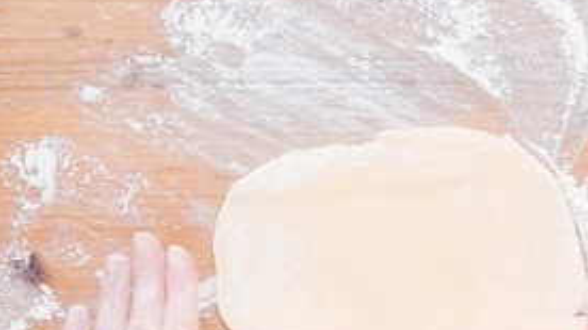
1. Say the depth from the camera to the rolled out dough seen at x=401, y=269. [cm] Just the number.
100.7
